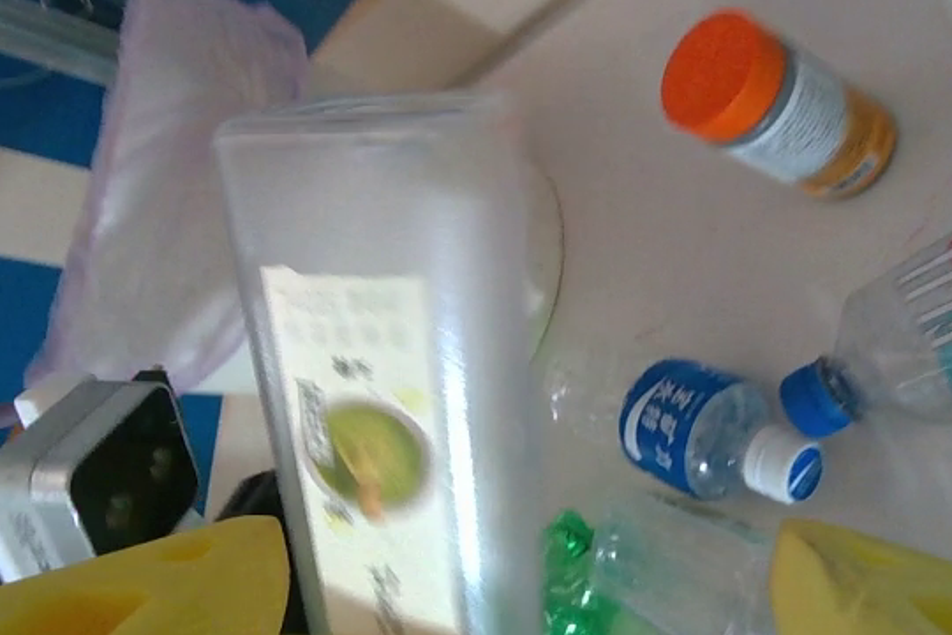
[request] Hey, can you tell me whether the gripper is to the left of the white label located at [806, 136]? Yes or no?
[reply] Yes.
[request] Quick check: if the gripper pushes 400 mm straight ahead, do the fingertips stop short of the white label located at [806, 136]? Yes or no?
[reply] No.
